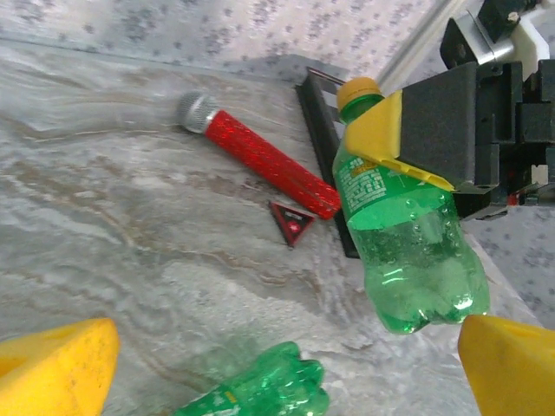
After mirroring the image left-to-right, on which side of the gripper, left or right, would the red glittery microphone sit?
right
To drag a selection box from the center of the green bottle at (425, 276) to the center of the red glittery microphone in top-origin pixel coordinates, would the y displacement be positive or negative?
negative
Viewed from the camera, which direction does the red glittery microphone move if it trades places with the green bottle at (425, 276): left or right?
right
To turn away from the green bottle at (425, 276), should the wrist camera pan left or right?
left
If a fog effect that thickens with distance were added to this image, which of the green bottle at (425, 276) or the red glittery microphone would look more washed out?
the red glittery microphone
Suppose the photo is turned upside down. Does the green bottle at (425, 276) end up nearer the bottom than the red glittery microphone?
no
